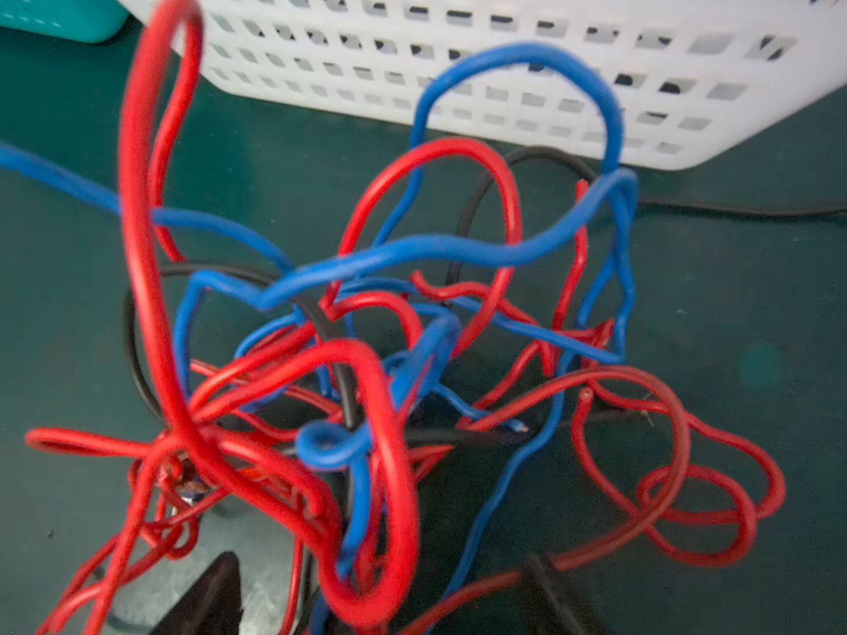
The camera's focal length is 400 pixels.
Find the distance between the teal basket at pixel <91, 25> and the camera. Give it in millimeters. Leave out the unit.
186
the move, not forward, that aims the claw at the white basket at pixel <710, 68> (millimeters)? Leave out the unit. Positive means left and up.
(-81, +100)
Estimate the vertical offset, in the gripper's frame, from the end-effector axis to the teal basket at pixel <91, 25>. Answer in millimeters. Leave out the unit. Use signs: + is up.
+128
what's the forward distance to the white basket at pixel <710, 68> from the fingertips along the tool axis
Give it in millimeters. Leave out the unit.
51
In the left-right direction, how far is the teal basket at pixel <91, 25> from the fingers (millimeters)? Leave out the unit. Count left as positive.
+131
